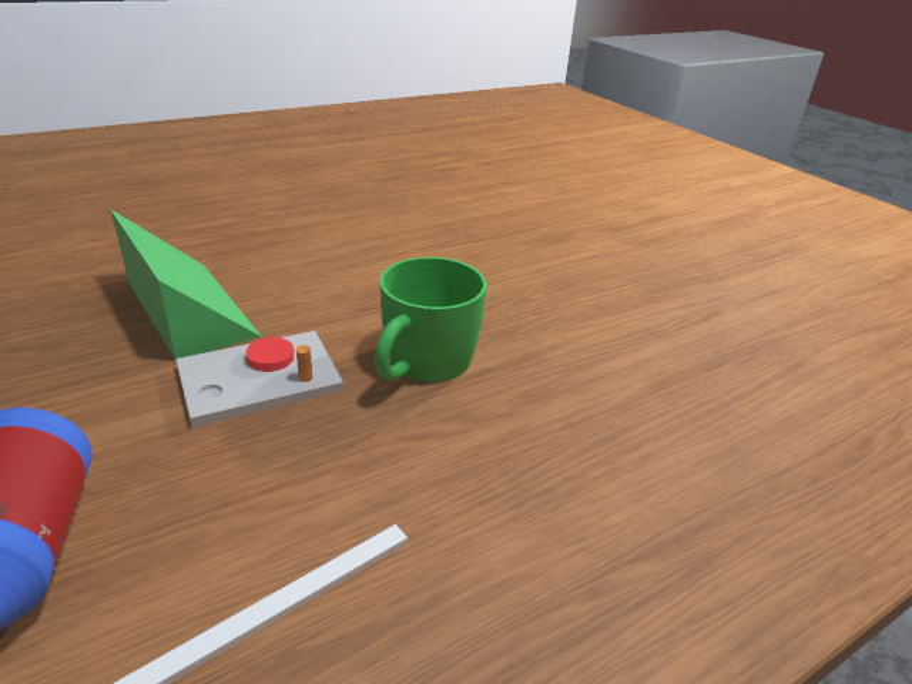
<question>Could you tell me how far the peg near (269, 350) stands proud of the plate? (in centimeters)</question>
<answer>0.7 cm.</answer>
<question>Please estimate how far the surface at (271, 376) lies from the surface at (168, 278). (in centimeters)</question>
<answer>10.5 cm.</answer>
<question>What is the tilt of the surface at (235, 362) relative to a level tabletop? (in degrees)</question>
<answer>0°.</answer>
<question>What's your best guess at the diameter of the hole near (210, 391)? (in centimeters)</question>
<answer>1.6 cm.</answer>
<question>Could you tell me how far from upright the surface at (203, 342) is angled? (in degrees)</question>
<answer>0°.</answer>
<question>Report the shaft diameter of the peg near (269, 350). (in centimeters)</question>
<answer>3.4 cm.</answer>
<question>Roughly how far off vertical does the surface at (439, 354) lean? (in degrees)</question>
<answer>6°.</answer>
